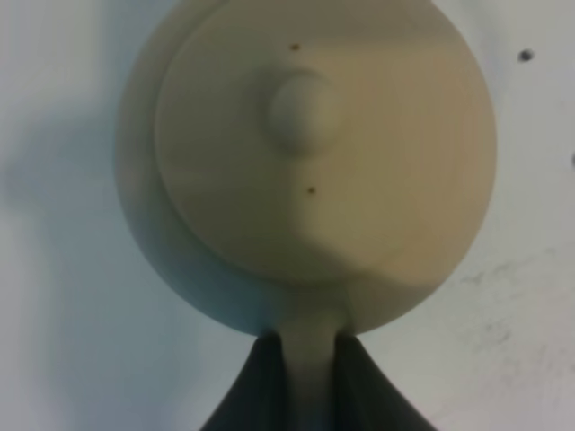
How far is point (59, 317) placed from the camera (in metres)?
0.227

